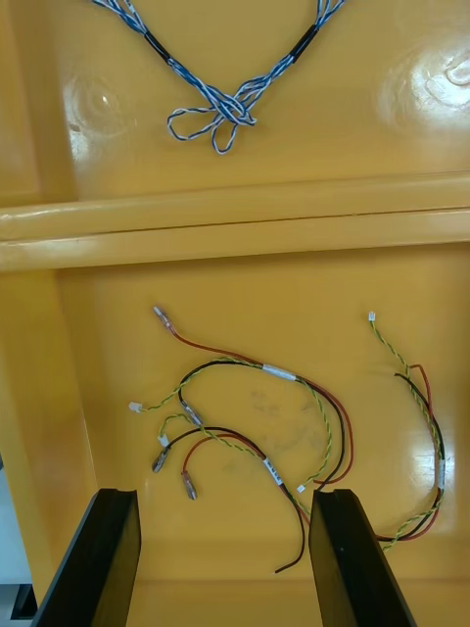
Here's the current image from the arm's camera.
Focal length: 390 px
Q: am i right that pixel (209, 555) is further from camera than pixel (241, 168)
A: Yep.
Q: am i right that pixel (153, 43) is further from camera than pixel (352, 215)
A: Yep.
Q: am i right that pixel (176, 42) is further from camera than pixel (48, 217)
A: Yep.
Q: How far is pixel (349, 21) from where the picture was taken? Use millimetres.
A: Around 210 mm.
Q: Using depth, how far is pixel (48, 217) from pixel (352, 215)? Use millimetres.
A: Around 143 mm.
